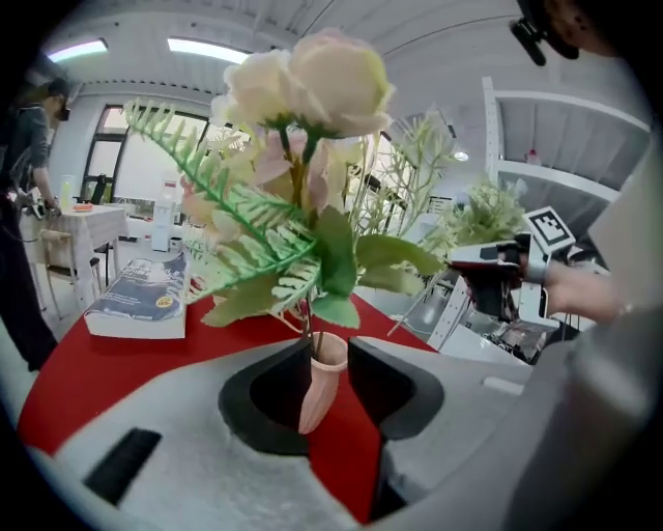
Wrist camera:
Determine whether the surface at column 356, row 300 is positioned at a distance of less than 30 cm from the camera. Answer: No
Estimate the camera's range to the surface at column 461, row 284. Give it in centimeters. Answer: 46.0 cm
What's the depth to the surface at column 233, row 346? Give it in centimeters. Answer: 22.4 cm
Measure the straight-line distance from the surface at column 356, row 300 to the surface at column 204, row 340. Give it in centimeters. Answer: 49.9 cm
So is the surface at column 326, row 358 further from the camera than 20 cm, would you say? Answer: No
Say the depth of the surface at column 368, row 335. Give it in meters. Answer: 0.383 m
